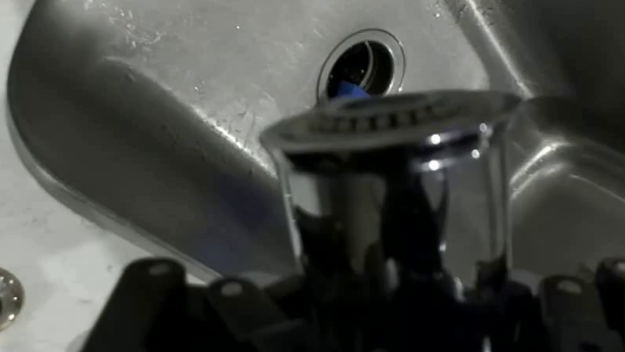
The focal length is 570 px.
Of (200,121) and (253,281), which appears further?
(200,121)

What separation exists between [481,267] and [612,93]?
0.68 m

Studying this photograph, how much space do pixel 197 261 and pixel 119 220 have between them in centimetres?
6.6

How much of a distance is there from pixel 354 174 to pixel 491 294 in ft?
0.14

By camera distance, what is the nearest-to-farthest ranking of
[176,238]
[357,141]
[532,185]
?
[357,141]
[176,238]
[532,185]

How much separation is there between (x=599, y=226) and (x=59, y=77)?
702 mm

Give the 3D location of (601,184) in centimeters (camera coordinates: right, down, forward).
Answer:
(39.0, 1.2, 81.7)

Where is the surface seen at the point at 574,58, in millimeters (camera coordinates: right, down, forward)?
(304, -137, 706)

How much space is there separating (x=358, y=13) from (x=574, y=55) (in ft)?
0.88

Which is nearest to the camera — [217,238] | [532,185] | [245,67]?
[217,238]

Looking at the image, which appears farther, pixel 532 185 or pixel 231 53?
pixel 532 185

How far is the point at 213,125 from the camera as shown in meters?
0.58

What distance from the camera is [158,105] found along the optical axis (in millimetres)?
523

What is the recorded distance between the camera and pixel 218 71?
0.56 metres

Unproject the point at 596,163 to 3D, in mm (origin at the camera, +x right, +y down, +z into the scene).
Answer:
(385, -16, 824)

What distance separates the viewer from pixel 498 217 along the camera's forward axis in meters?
0.13

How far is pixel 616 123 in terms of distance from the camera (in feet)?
2.54

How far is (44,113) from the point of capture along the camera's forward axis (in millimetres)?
326

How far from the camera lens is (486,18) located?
69.2 centimetres

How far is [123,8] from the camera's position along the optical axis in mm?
474

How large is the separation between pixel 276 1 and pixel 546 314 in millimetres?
490

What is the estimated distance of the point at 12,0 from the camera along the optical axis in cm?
22.5

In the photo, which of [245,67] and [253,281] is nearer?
[253,281]
